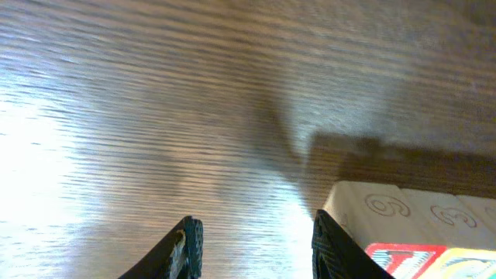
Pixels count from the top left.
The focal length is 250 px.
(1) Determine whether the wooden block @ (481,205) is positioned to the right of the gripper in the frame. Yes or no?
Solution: Yes
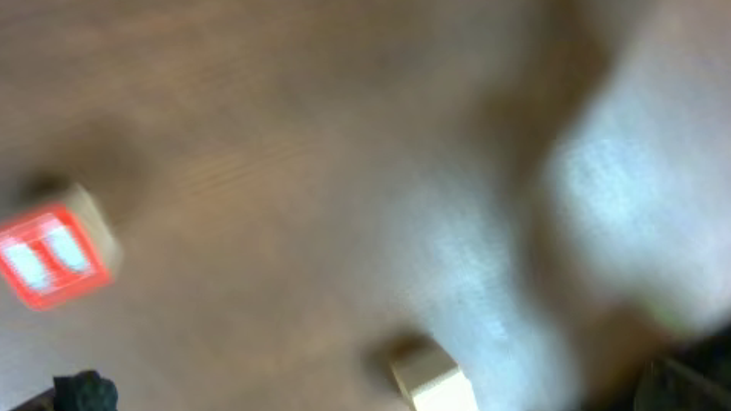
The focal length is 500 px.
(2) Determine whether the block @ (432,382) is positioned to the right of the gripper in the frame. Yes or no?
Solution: Yes
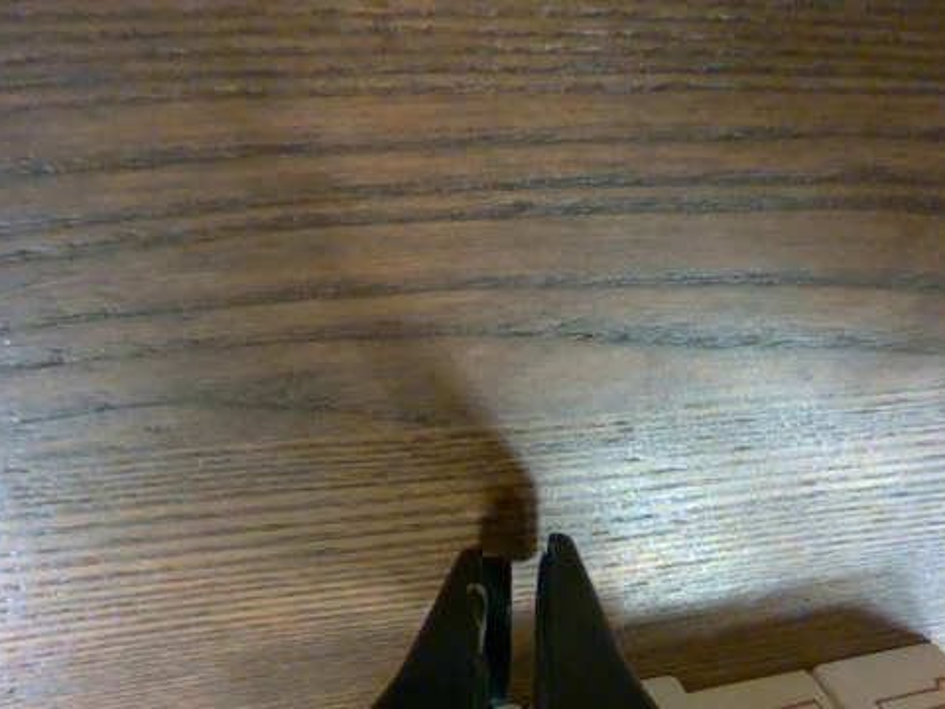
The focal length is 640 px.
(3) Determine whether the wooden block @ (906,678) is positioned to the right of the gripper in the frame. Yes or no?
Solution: Yes
